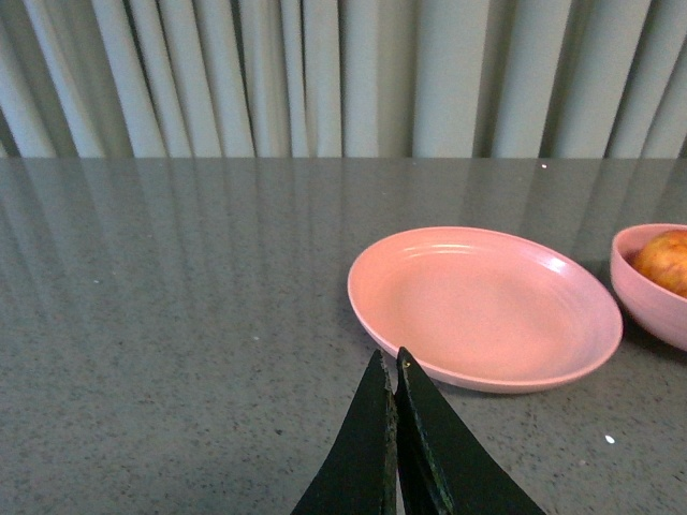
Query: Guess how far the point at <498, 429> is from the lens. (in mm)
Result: 244 millimetres
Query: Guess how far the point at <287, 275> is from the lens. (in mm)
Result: 388 millimetres
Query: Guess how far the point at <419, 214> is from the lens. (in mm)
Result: 511 millimetres
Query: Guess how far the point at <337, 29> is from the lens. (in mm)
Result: 589 millimetres
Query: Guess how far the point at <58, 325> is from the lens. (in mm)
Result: 325 millimetres
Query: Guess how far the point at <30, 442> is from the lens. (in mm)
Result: 236 millimetres
